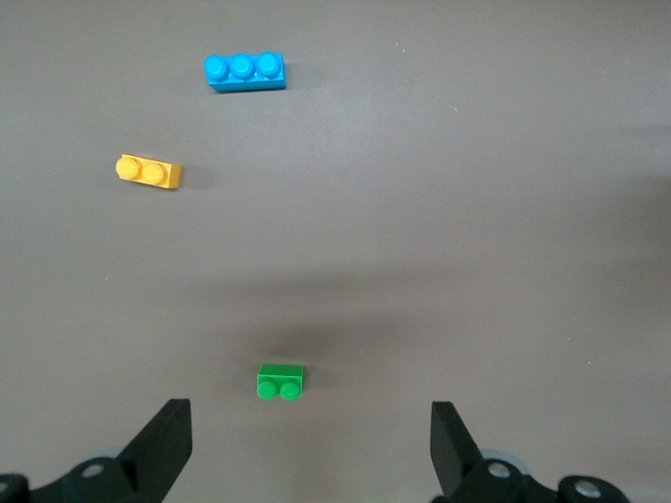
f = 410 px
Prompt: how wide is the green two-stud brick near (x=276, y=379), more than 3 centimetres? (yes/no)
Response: yes

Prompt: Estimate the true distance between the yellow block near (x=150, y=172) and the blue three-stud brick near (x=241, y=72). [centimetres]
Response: 16.7

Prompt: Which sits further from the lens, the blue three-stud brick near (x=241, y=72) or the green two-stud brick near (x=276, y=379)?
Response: green two-stud brick

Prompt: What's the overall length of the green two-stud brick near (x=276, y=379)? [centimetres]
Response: 6.2

